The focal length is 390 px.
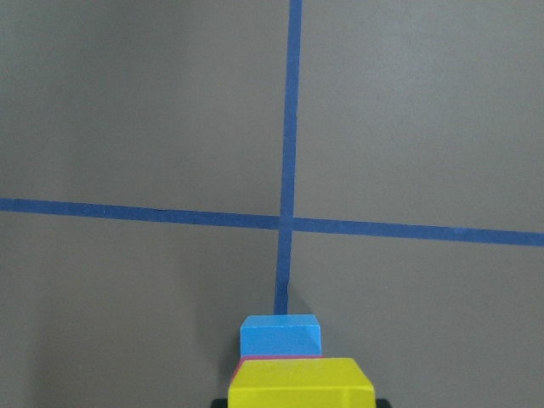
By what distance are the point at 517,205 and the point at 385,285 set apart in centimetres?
11.4

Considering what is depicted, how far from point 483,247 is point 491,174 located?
55mm

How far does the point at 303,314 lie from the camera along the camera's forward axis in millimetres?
284

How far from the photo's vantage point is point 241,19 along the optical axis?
0.31 metres

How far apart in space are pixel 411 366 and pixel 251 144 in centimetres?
19.8

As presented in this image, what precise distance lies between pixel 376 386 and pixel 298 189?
0.15 metres

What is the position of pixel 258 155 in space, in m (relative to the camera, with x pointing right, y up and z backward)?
(-0.010, 0.038, -0.299)

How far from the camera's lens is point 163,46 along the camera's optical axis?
31.2 cm

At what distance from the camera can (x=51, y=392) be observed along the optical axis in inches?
11.12

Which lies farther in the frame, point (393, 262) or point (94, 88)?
point (94, 88)

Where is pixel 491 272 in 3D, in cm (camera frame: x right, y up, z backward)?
(15.8, -4.8, -28.4)

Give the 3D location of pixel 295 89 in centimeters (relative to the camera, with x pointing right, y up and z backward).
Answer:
(1.8, 9.0, -30.5)

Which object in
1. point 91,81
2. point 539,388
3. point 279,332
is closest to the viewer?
point 279,332

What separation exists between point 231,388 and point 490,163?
24.9 cm

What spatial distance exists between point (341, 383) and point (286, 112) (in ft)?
0.68

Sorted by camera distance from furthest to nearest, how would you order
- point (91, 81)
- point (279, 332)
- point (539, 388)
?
point (91, 81), point (539, 388), point (279, 332)

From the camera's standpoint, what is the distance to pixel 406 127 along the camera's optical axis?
298 mm

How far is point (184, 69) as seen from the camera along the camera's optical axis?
12.18 inches

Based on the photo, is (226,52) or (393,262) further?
(226,52)

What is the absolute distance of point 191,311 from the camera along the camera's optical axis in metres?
0.29

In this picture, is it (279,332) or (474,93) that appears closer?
(279,332)

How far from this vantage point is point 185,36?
0.31 meters

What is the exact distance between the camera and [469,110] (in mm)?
299
